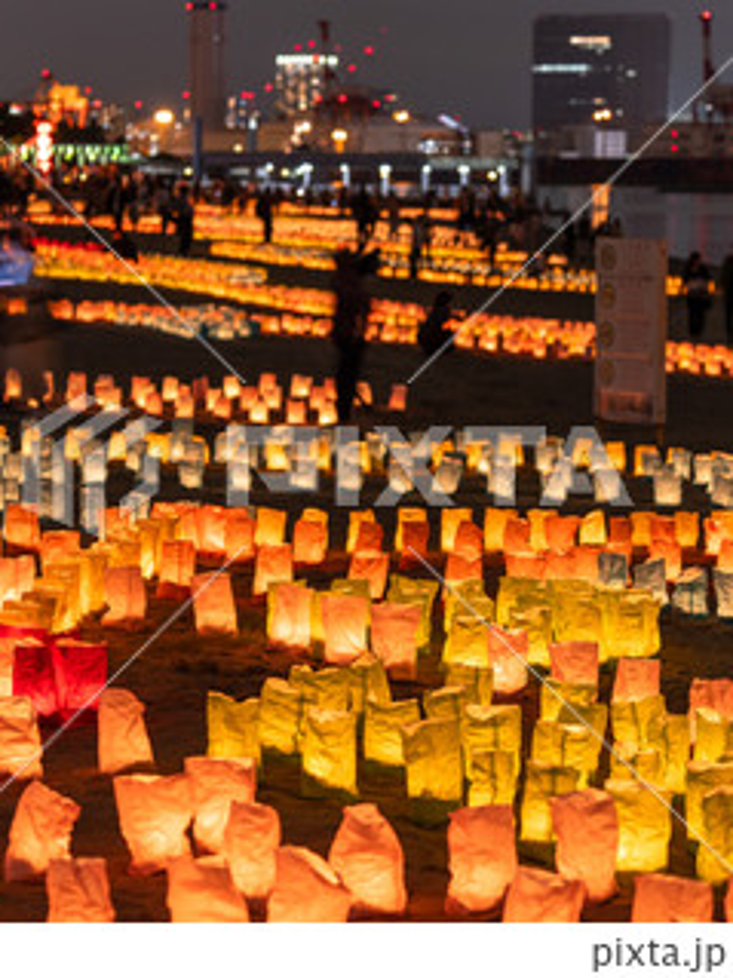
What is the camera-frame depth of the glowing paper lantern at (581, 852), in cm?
632.4
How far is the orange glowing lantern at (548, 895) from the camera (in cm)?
567.2
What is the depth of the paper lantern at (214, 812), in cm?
669.9
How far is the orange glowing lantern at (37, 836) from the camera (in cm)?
648.0
